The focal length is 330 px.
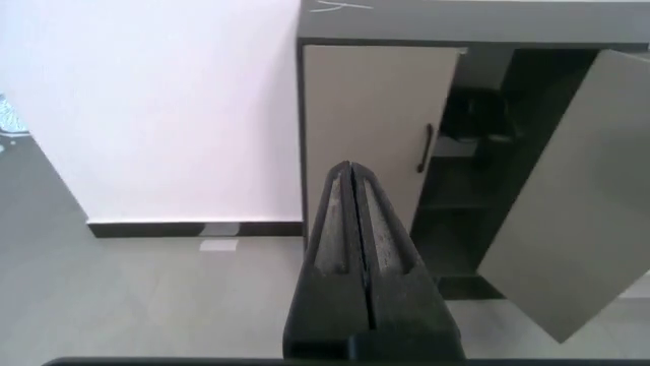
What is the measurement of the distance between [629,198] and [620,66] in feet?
0.65

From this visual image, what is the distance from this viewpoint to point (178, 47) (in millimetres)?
630

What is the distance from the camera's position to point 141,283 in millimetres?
883

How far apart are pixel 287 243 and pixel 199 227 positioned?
26.5 cm

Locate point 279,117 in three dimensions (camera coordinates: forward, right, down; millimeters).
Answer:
(751, -100, -161)

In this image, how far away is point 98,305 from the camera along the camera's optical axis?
32.73 inches

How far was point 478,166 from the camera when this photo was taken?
0.82 metres

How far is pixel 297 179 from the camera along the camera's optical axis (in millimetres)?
889

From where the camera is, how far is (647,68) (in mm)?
431

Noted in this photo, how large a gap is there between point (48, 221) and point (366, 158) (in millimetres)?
1031

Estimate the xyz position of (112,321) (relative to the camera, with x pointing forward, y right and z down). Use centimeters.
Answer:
(80.4, -51.9, 32.5)

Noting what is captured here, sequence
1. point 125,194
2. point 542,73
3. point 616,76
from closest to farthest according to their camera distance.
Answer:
point 616,76
point 542,73
point 125,194

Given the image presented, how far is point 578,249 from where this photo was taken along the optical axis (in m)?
0.59

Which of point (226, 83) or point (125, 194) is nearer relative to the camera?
point (226, 83)

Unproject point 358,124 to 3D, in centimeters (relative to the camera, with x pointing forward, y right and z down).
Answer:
(50.0, 5.1, -9.7)

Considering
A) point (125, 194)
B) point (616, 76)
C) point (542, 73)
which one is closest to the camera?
point (616, 76)

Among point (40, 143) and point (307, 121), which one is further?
point (40, 143)

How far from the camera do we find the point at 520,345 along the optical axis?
835 mm

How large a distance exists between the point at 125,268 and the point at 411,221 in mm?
779

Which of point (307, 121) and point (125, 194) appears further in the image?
point (125, 194)

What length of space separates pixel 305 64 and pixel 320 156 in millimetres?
153

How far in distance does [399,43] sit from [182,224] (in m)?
0.80

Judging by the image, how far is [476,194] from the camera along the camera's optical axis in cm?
77.3
